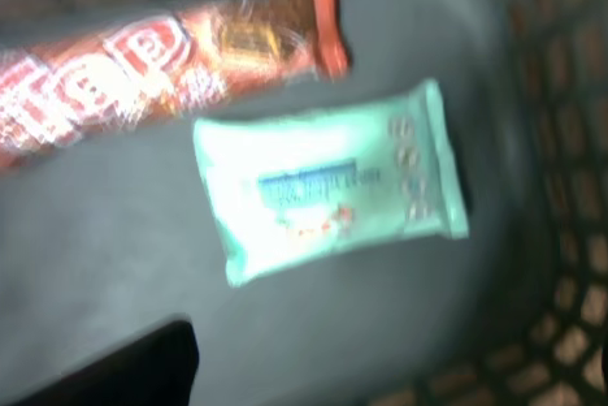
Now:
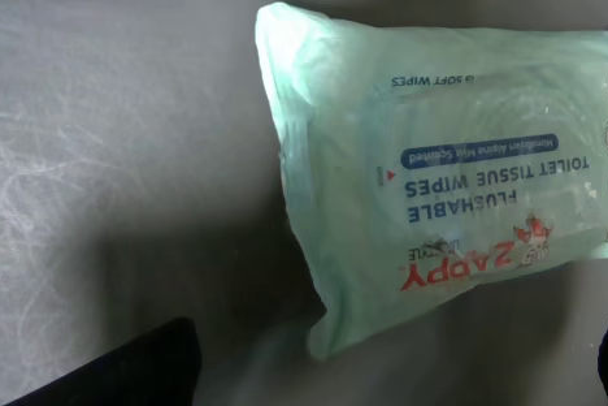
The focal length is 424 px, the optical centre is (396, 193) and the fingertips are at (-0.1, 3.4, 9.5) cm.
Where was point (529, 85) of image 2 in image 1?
[334, 134]
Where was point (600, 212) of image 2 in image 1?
[394, 202]
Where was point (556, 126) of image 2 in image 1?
[355, 154]
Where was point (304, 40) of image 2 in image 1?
[210, 134]
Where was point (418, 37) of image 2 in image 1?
[265, 121]
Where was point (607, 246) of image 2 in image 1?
[415, 225]
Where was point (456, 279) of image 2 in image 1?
[301, 240]
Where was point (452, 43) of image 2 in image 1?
[284, 121]
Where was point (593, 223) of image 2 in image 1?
[389, 209]
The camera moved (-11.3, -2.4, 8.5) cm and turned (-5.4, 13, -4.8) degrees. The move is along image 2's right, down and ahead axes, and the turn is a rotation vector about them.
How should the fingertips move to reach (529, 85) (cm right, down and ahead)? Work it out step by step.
In image 1: (334, 134)
Lens distortion: small
Without the rotation = (334, 134) rotated by (5.4, -13, 4.8) degrees = (236, 78)
Shift in x = 236 - 529 = -293 px
Pixels from centre = 236 - 396 = -160 px
Depth = (focal length * move right - pixels from centre * move ahead) / shift = (424 * (-11.3) - (-160) * 8.5) / (-293) = (-4791.2 - (-1360)) / (-293) = -3431.2 / (-293) = 11.7 cm
Right of the camera = (x - centre x) * depth / focal length = (529 - 396) * 11.7 / 424 = 3.7 cm
Down from the camera = (y - centre y) * depth / focal length = (85 - 193) * 11.7 / 424 = -3.0 cm
Offset = (right, down, depth) - fingertips = (3.7, -3.0, 11.7) - (-0.1, 3.4, 9.5) = (3.8, -6.4, 2.2) cm
Would closing now pinch that exact spot? no
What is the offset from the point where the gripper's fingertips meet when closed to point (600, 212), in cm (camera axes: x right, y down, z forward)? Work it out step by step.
In image 1: (394, 202)
Lens distortion: small
Without the rotation = (394, 202) rotated by (5.4, -13, 4.8) degrees = (297, 157)
Shift in x = 297 - 600 = -303 px
Pixels from centre = 297 - 396 = -99 px
Depth = (focal length * move right - pixels from centre * move ahead) / shift = (424 * (-11.3) - (-99) * 8.5) / (-303) = (-4791.2 - (-841.5)) / (-303) = -3949.7 / (-303) = 13.0 cm
Right of the camera = (x - centre x) * depth / focal length = (600 - 396) * 13.0 / 424 = 6.3 cm
Down from the camera = (y - centre y) * depth / focal length = (212 - 193) * 13.0 / 424 = 0.6 cm
Offset = (right, down, depth) - fingertips = (6.3, 0.6, 13.0) - (-0.1, 3.4, 9.5) = (6.4, -2.8, 3.5) cm
Would closing now pinch that exact spot? no
